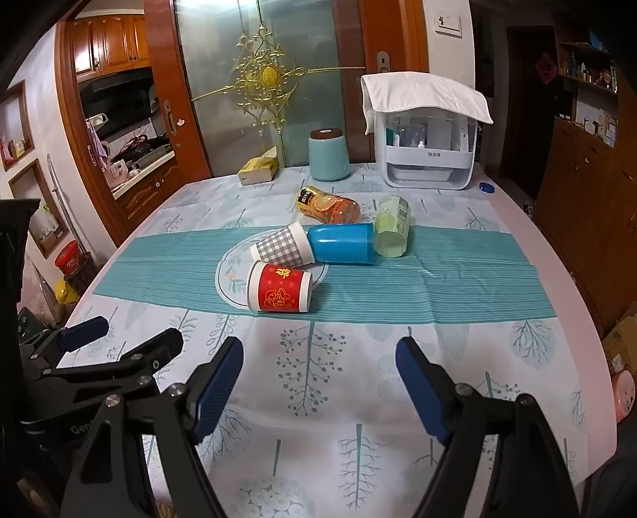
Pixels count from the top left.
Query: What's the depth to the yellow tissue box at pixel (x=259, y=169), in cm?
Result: 65.9cm
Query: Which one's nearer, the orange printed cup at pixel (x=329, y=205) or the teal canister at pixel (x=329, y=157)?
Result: The orange printed cup
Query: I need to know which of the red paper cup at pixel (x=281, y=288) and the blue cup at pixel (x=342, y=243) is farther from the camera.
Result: The blue cup
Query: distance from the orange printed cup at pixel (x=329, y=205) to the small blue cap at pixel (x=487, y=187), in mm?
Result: 492mm
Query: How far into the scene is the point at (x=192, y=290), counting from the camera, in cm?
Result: 38.7cm
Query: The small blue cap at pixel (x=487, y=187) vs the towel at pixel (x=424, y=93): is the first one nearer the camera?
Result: No
